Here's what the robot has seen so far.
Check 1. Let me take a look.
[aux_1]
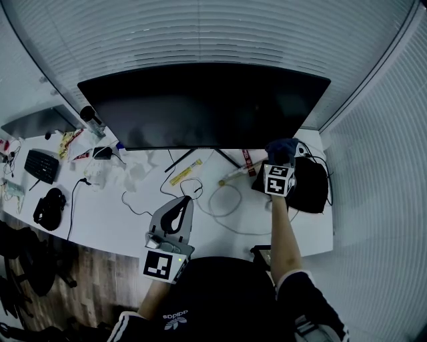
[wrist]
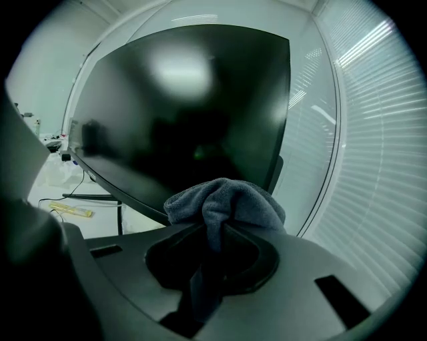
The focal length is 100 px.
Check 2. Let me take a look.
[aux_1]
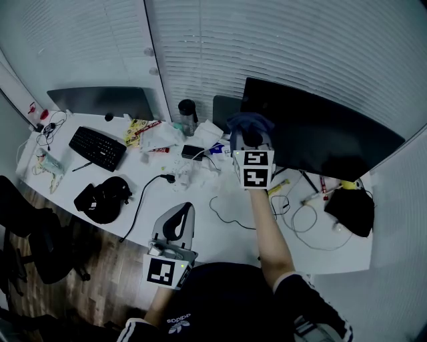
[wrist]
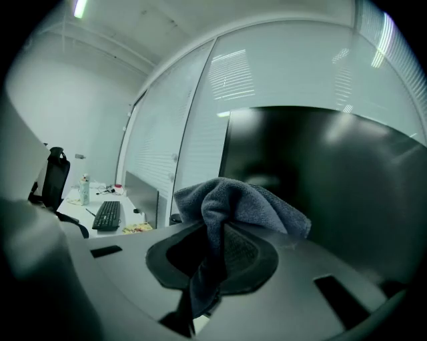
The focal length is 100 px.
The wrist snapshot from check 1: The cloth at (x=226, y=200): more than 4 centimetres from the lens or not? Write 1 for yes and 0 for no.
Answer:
1
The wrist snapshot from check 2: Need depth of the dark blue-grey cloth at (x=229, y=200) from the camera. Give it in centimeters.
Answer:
9.3
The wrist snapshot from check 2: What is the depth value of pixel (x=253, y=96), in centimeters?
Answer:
31.7
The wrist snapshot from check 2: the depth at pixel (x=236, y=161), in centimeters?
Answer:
11.9
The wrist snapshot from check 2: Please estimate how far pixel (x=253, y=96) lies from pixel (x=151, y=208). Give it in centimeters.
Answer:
73.4
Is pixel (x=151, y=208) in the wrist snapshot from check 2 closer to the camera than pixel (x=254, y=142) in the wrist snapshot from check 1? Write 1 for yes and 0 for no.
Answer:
0
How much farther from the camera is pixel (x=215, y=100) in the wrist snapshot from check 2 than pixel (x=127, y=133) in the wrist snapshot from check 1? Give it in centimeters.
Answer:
29.4
